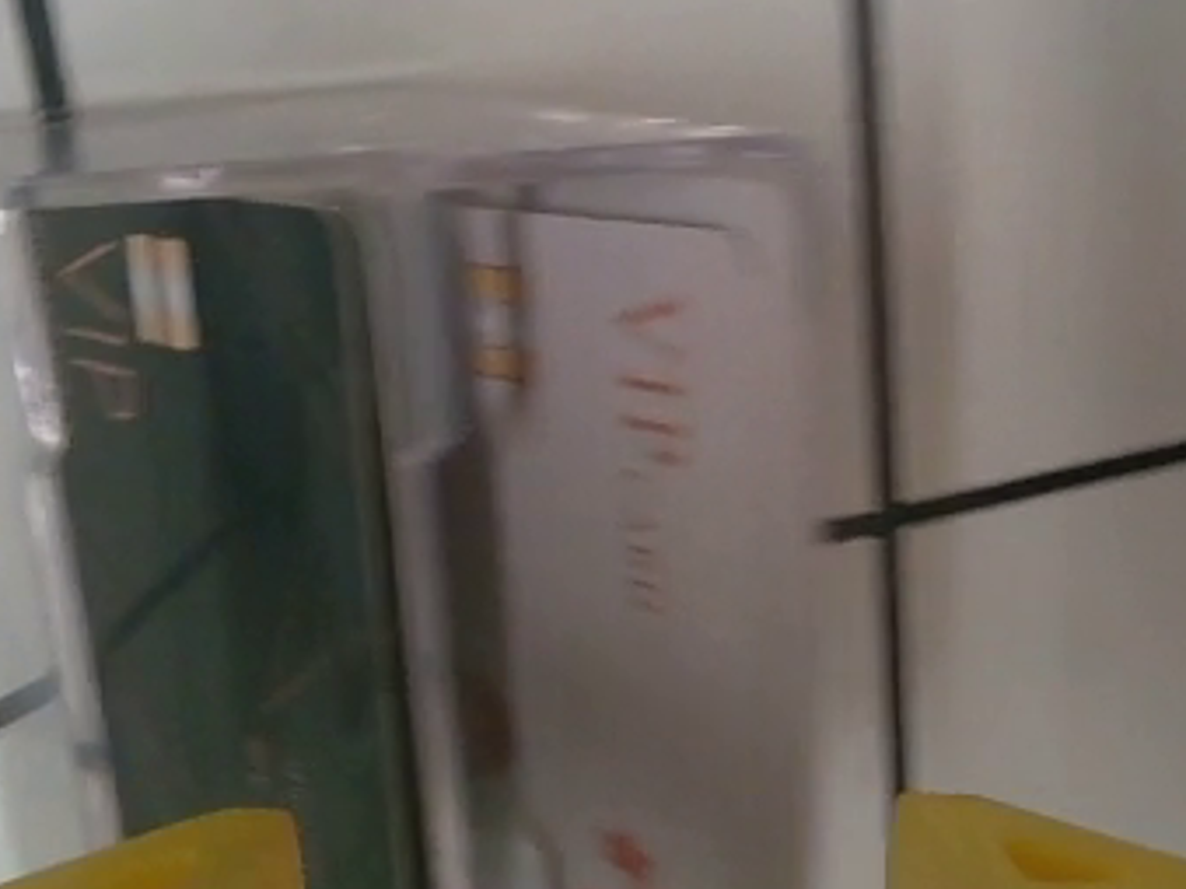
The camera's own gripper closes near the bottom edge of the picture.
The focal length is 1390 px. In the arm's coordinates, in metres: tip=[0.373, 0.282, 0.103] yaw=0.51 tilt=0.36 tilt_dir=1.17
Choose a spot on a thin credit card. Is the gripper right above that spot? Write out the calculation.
Thin credit card: at (208, 320)
Going straight down, the gripper lands at: (463, 627)
Offset right in the picture ≈ -0.020 m
Offset up in the picture ≈ 0.030 m
Picture right, in the arm's axes = (cos(yaw), sin(yaw)) = (cos(0.51), sin(0.51)) = (0.873, 0.488)
Picture up, in the arm's axes = (-sin(yaw), cos(yaw)) = (-0.488, 0.873)
Move = offset right × picture right + offset up × picture up = -0.020 × (0.873, 0.488) + 0.030 × (-0.488, 0.873) = (-0.032, 0.016) m
Goal = tip + move = (0.373, 0.282) + (-0.032, 0.016) = (0.341, 0.298) m
Length of the move = √((-0.032)² + 0.016²) = 0.036 m
Lined up (within 0.02 m)? 0.036 ≥ 0.02, so no
